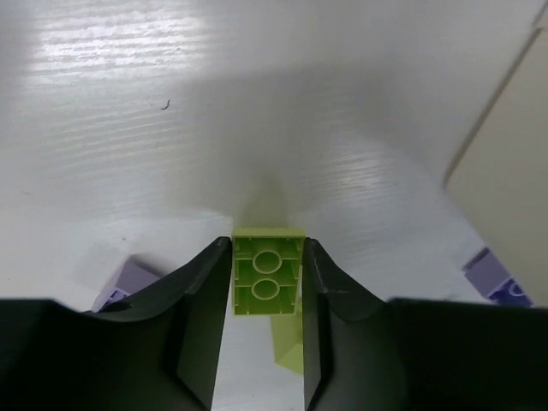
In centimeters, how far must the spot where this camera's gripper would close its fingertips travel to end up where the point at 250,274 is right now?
1.4

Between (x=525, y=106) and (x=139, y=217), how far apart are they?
16.9 centimetres

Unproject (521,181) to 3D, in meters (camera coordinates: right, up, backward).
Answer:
(0.090, 0.010, -0.120)

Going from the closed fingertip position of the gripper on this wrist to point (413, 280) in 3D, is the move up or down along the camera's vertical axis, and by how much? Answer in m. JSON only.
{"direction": "down", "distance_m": 0.026}

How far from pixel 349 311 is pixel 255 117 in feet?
0.312

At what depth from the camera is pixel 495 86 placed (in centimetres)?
14.4

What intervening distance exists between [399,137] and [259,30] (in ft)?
0.249

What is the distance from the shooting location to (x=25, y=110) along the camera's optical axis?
5.13 inches

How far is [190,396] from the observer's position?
0.089 meters

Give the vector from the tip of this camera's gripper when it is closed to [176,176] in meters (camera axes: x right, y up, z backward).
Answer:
(-0.037, 0.031, -0.001)

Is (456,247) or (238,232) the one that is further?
(456,247)

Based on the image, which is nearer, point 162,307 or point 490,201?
point 162,307

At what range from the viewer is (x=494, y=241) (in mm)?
128

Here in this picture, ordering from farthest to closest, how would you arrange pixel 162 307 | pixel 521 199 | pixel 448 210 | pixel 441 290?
pixel 441 290
pixel 448 210
pixel 521 199
pixel 162 307

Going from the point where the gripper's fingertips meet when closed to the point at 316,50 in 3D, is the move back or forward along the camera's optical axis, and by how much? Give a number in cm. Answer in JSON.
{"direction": "back", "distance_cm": 1.9}

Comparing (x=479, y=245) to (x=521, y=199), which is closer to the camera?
(x=521, y=199)

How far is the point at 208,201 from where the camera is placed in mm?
158

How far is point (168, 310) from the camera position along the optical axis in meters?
0.073

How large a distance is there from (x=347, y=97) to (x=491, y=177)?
67 millimetres

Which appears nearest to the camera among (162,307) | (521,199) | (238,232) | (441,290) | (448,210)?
(162,307)

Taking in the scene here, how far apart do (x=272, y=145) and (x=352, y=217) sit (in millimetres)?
56

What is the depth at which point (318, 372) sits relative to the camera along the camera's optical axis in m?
0.067

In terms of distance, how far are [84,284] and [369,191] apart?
0.154 meters

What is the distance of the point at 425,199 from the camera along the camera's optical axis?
6.67 inches

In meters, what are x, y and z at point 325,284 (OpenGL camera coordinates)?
(0.014, -0.021, -0.092)

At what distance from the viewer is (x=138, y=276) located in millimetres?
163

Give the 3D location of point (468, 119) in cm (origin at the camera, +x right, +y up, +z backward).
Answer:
(8.8, 4.0, -15.0)
